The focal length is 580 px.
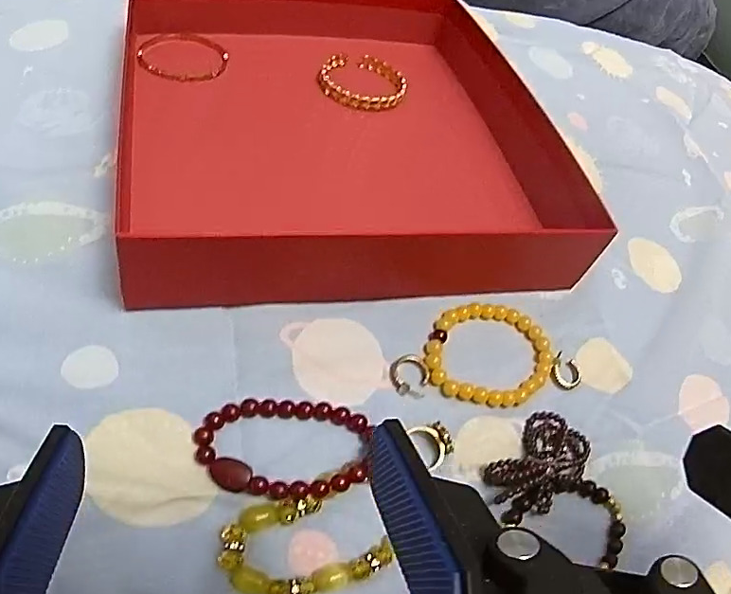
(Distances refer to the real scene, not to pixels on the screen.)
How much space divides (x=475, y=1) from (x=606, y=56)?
47.7 centimetres

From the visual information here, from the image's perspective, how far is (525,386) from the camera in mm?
268

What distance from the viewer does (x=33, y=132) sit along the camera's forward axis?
0.28 meters

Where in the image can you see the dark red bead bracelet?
[284,449]

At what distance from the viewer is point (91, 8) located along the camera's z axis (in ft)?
1.23

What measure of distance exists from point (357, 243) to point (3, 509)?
0.18 m

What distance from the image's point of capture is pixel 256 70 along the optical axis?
363 mm

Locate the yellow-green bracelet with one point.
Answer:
(301,557)

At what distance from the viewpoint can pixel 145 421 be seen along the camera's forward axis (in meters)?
0.21

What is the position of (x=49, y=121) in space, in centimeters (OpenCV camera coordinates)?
(-18.1, -10.4, 29.3)

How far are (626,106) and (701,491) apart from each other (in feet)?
1.43

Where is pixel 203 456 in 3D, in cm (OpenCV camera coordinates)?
(-6.0, 6.1, 21.1)

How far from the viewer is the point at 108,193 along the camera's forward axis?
27.4 cm

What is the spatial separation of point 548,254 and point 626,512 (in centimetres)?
13.1

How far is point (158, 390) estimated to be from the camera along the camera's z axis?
0.22m

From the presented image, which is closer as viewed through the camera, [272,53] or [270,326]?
[270,326]

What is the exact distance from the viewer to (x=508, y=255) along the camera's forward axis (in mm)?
272

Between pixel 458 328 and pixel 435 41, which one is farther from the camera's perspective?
pixel 435 41

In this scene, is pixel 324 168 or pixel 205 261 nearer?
pixel 205 261
